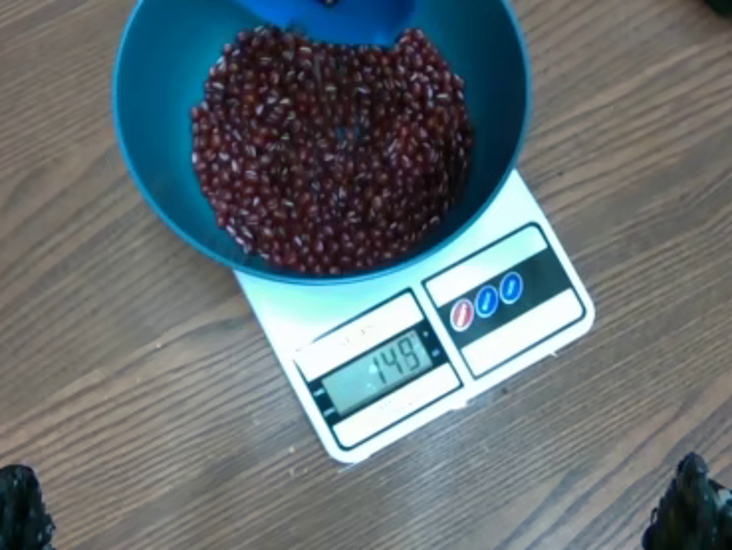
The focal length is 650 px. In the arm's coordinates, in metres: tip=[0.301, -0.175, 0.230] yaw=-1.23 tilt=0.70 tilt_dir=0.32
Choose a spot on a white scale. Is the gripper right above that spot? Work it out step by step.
White scale: at (401, 342)
Spot straight below the gripper: (353, 455)
Error right in the picture ~ 0.023 m
Error up in the picture ~ 0.054 m
Picture right, in the arm's axes = (cos(yaw), sin(yaw)) = (cos(-1.23), sin(-1.23)) = (0.334, -0.942)
Picture up, in the arm's axes = (-sin(yaw), cos(yaw)) = (0.942, 0.334)
Move = error right * picture right + error up * picture up = 0.023 * (0.334, -0.942) + 0.054 * (0.942, 0.334) = (0.059, -0.004) m
Target = tip + move = (0.301, -0.175) + (0.059, -0.004) = (0.360, -0.179) m
Distance to move = sqrt(0.059**2 + (-0.004)**2) = 0.059 m
Lined up (within 0.02 m)? 0.059 >= 0.02, so no
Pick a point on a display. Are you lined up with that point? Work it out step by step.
Display: at (373, 374)
Spot straight below the gripper: (353, 455)
Error right in the picture ~ 0.010 m
Error up in the picture ~ 0.039 m
Picture right, in the arm's axes = (cos(yaw), sin(yaw)) = (cos(-1.23), sin(-1.23)) = (0.334, -0.942)
Picture up, in the arm's axes = (-sin(yaw), cos(yaw)) = (0.942, 0.334)
Move = error right * picture right + error up * picture up = 0.010 * (0.334, -0.942) + 0.039 * (0.942, 0.334) = (0.040, 0.004) m
Target = tip + move = (0.301, -0.175) + (0.040, 0.004) = (0.341, -0.171) m
Distance to move = sqrt(0.040**2 + 0.004**2) = 0.040 m
Lined up (within 0.02 m)? 0.040 >= 0.02, so no
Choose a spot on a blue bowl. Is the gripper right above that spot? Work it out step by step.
Blue bowl: at (189, 18)
Spot straight below the gripper: (353, 455)
Error right in the picture ~ -0.076 m
Error up in the picture ~ 0.192 m
Picture right, in the arm's axes = (cos(yaw), sin(yaw)) = (cos(-1.23), sin(-1.23)) = (0.334, -0.942)
Picture up, in the arm's axes = (-sin(yaw), cos(yaw)) = (0.942, 0.334)
Move = error right * picture right + error up * picture up = -0.076 * (0.334, -0.942) + 0.192 * (0.942, 0.334) = (0.155, 0.136) m
Target = tip + move = (0.301, -0.175) + (0.155, 0.136) = (0.456, -0.039) m
Distance to move = sqrt(0.155**2 + 0.136**2) = 0.206 m
Lined up (within 0.02 m)? 0.206 >= 0.02, so no
